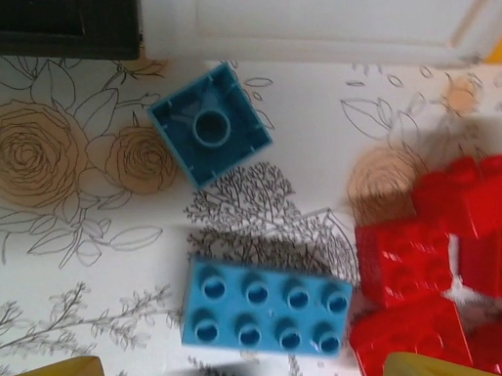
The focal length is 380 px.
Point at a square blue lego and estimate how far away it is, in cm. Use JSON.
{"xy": [208, 123], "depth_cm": 13.5}
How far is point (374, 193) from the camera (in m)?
0.168
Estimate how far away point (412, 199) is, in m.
0.171
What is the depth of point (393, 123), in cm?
16.6
